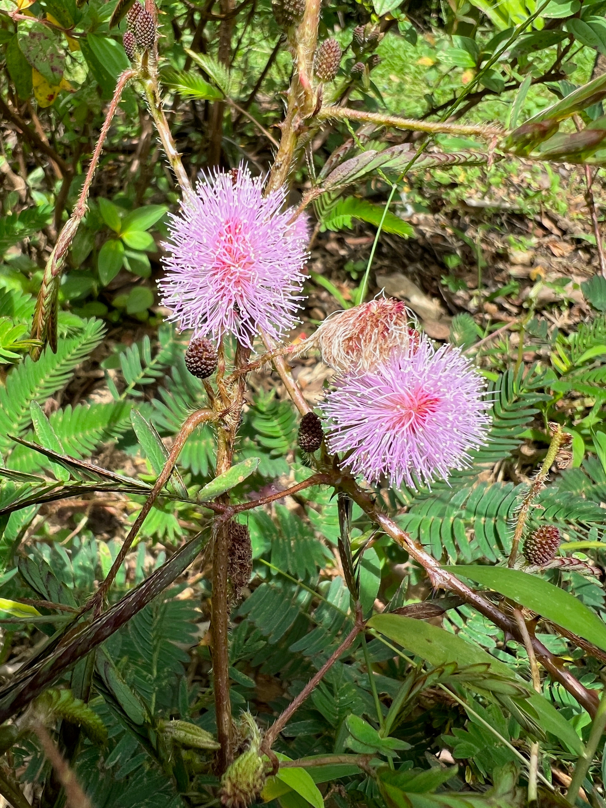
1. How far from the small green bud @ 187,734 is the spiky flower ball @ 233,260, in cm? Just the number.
6.3
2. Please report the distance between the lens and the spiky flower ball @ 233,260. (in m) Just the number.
0.106
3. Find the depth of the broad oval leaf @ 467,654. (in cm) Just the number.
7.8
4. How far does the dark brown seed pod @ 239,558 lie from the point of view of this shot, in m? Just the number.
0.099
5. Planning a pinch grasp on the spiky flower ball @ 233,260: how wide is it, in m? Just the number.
0.020
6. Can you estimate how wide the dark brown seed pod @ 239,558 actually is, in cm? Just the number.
0.3
